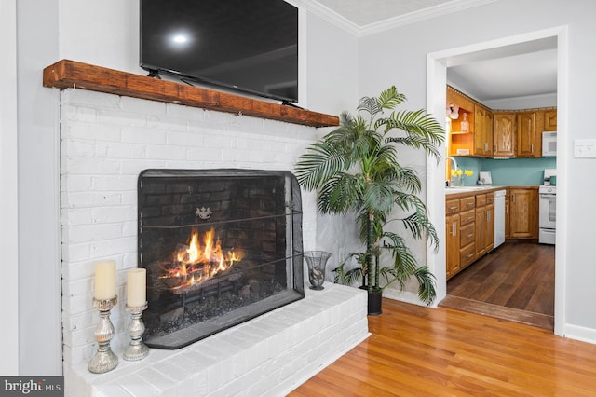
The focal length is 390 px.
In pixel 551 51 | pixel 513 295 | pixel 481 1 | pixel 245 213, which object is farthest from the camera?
pixel 551 51

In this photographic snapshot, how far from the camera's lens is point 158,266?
76.7 inches

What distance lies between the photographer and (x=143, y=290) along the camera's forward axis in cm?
174

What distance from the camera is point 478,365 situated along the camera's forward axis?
223cm

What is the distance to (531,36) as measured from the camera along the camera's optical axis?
8.94ft

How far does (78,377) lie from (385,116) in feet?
9.21

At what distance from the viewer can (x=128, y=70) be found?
1898 millimetres

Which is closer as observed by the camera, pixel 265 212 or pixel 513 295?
pixel 265 212

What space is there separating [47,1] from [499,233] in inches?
229

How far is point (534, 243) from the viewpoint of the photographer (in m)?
6.12

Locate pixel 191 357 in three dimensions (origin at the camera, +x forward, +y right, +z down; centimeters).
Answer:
(174, -47, 70)

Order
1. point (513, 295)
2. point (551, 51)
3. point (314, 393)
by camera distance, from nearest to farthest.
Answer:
point (314, 393) → point (513, 295) → point (551, 51)

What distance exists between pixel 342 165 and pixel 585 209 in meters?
1.60

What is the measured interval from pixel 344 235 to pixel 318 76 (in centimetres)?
133

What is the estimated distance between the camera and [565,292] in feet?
8.73

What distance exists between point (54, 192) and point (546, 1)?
10.4 ft

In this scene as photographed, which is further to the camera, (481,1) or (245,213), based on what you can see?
(481,1)

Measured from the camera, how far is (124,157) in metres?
1.82

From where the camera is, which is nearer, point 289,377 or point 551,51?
point 289,377

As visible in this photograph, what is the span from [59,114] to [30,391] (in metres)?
1.16

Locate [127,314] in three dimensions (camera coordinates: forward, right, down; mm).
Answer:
(1855, -803, 545)

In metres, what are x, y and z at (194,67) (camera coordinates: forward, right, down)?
(2.04, -0.54, -0.68)

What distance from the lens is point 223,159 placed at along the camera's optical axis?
2287mm
